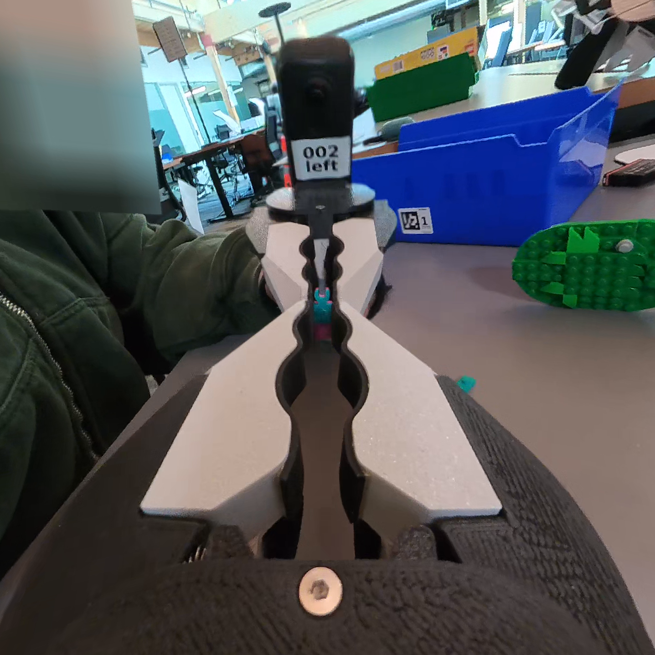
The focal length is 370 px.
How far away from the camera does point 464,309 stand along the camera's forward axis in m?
0.296

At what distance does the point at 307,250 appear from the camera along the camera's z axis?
20.8cm

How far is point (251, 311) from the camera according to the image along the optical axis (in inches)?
13.47

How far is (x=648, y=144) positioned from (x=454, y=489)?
0.669 metres

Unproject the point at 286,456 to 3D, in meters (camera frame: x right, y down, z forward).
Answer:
(-0.008, 0.026, 0.073)

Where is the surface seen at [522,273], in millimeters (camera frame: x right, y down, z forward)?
(138, -39, 263)

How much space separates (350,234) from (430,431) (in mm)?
150

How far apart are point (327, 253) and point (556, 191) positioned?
0.719ft

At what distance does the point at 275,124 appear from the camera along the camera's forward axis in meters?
4.432

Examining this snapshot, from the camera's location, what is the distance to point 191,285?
1.133 ft

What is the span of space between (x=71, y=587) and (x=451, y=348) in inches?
9.56

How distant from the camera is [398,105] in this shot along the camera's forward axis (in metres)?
1.054

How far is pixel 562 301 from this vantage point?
263 mm

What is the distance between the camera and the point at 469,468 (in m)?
0.071

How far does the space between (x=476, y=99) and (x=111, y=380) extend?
1.024 meters

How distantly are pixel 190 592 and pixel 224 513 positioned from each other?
15 mm

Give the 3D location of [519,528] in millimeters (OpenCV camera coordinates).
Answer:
(32, 33, 61)

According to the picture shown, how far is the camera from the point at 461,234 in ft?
1.281
